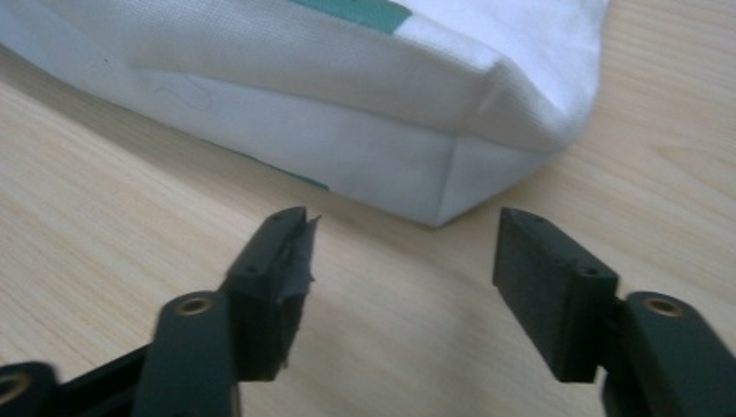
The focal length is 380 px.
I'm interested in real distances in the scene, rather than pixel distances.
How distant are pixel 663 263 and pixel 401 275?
0.09 metres

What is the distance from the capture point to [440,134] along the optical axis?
0.12 meters

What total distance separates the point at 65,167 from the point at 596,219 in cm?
20.6

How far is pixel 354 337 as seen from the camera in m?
0.12

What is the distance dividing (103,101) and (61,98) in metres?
0.02

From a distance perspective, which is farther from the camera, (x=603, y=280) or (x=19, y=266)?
(x=19, y=266)

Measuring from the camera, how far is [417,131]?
116mm

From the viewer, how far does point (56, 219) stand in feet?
0.45

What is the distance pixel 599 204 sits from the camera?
144mm

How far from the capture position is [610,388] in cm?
6.7

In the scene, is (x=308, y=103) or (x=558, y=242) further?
(x=308, y=103)

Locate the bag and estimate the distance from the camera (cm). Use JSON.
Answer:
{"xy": [348, 70], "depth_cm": 10.4}

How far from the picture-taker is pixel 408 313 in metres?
0.12

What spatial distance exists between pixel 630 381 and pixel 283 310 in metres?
0.06

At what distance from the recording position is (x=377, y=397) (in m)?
0.11

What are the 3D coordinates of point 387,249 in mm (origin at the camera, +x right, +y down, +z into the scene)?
(8, 14, 133)

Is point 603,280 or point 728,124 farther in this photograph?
point 728,124

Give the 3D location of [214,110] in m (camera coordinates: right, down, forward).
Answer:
(-0.053, -0.035, 0.132)
